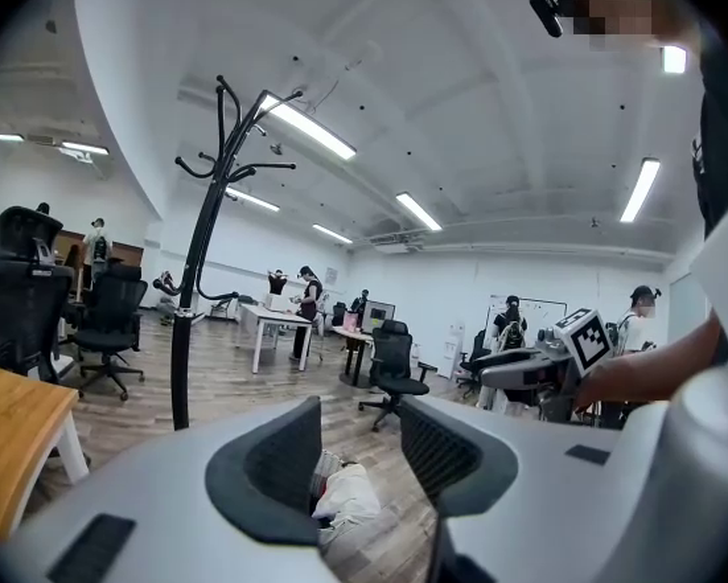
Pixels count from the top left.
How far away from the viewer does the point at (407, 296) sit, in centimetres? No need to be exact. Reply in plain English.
In camera coordinates, the point at (407, 296) has a depth of 517 centimetres.
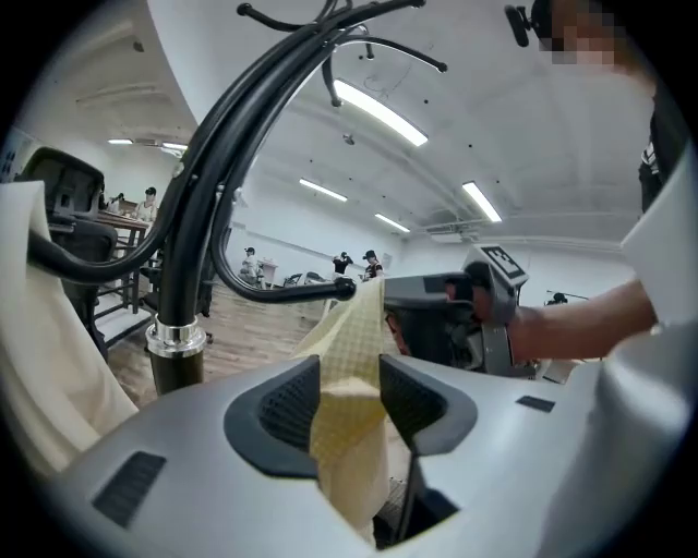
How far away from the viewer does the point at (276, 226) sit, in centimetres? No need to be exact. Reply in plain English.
In camera coordinates, the point at (276, 226) has a depth of 450 centimetres.
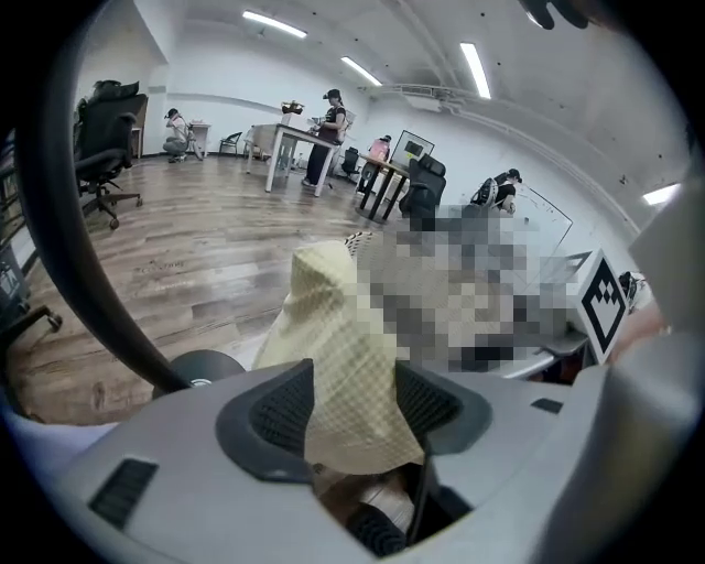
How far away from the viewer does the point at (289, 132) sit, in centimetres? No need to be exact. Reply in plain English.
In camera coordinates, the point at (289, 132) has a depth of 130 centimetres.
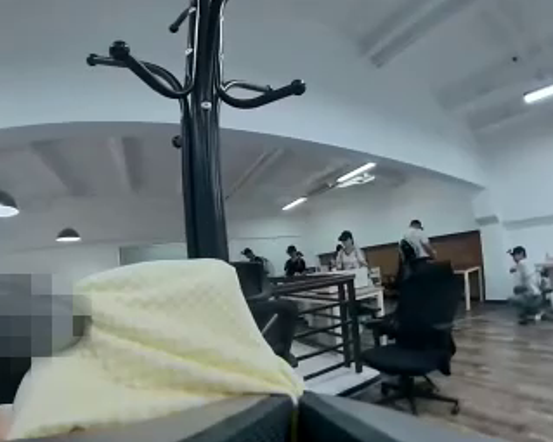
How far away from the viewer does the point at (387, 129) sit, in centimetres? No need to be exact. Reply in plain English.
In camera coordinates, the point at (387, 129) has a depth of 274 centimetres.
